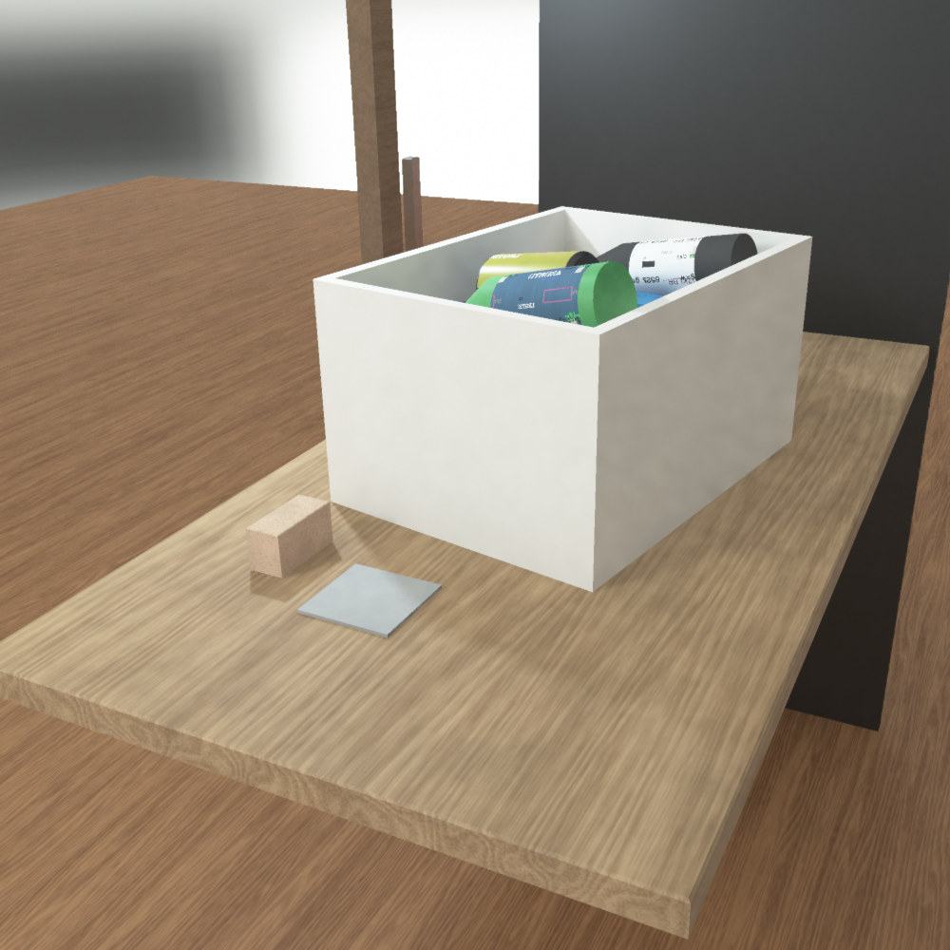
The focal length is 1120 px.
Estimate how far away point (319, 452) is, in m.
1.20
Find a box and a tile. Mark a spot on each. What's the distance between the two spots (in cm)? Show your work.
Box: pixel (289, 536), depth ≈ 94.9 cm
Tile: pixel (370, 599), depth ≈ 91.1 cm
Difference across the image ≈ 8.8 cm
Depth difference = 94.9 - 91.1 = 3.8 cm
Straight-line distance = √(difference across the image² + depth difference²) = √(8.8² + 3.8²) = 9.6 cm
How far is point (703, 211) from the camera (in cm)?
156.6
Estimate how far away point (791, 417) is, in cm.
119.2
